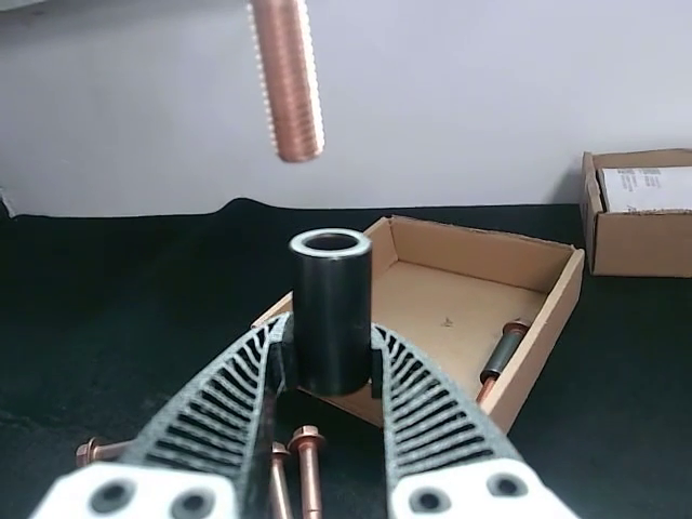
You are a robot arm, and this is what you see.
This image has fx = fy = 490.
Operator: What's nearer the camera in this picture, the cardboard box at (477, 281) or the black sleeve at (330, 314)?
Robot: the black sleeve
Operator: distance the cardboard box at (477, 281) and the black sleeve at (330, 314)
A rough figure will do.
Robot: about 275 millimetres
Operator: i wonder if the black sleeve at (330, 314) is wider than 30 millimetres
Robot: no
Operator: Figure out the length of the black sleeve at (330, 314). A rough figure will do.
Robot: about 42 millimetres
